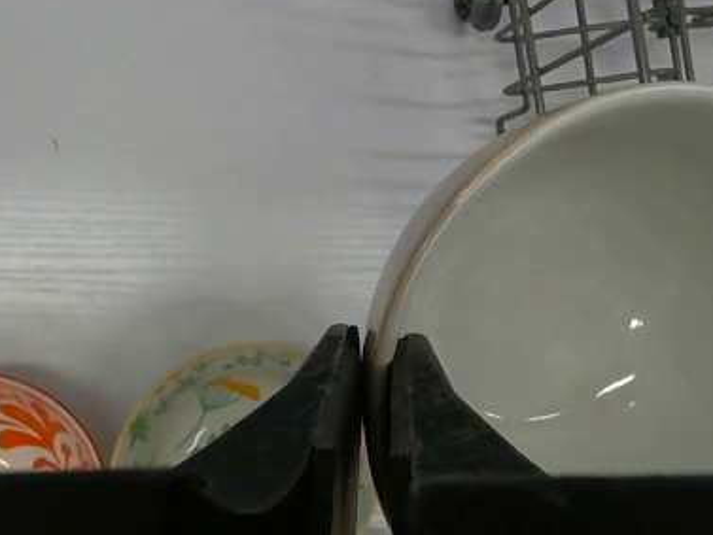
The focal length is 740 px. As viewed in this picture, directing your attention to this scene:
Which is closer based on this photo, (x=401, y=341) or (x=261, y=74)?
(x=401, y=341)

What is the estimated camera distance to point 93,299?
0.371 metres

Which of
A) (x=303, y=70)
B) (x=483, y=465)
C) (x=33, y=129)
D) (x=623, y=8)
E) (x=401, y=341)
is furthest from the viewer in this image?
(x=623, y=8)

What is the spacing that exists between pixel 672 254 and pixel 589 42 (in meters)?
0.254

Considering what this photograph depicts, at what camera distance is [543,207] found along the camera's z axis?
17.5 cm

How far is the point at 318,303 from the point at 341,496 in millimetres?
304

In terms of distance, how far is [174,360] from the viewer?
0.379 m

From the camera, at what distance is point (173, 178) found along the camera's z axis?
0.381m

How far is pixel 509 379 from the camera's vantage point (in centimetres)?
19.4

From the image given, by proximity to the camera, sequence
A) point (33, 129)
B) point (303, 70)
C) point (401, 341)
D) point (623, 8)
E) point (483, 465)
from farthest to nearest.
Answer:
point (623, 8) → point (303, 70) → point (33, 129) → point (401, 341) → point (483, 465)

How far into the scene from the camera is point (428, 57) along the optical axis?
414mm

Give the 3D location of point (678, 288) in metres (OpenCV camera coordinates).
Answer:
(0.082, 0.005, 0.183)

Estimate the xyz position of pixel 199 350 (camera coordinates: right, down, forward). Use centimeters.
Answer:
(-7.9, 4.2, 38.2)

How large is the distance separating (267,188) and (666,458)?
260mm

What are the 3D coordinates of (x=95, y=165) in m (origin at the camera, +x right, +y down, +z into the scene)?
(-0.128, -0.050, 0.373)

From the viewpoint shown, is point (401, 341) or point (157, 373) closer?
point (401, 341)

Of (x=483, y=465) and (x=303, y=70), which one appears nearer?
(x=483, y=465)

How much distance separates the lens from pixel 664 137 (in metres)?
0.149

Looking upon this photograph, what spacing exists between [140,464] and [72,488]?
32.9cm

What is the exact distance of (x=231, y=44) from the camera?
0.389m

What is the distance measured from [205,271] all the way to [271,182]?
0.057 m

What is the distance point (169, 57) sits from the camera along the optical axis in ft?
1.253

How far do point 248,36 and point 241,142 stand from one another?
0.184 ft
